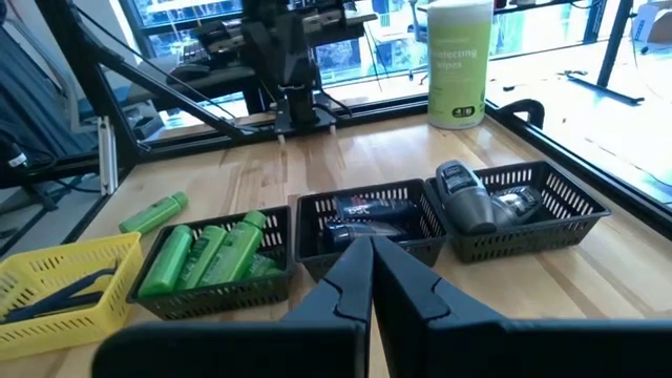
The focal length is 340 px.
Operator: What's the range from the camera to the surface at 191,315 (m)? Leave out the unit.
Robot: 0.341
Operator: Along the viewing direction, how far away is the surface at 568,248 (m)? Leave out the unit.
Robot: 0.360
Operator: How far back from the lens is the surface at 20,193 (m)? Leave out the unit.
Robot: 2.425
